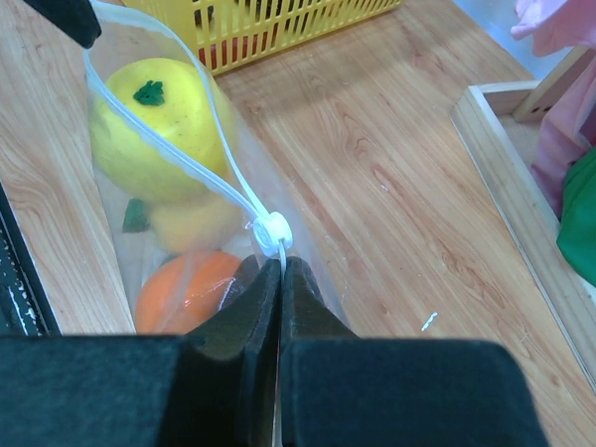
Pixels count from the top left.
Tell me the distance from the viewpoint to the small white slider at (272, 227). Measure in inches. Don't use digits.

Six inches.

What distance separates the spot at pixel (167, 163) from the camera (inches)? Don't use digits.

Seven inches.

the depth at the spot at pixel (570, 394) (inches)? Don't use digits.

Fifteen inches.

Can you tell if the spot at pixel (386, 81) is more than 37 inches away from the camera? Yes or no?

No.

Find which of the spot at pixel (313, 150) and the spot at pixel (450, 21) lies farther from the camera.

The spot at pixel (450, 21).

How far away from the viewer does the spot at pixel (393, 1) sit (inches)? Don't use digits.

Twenty-three inches.

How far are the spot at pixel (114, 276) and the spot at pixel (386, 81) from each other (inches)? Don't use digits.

Seventeen inches.

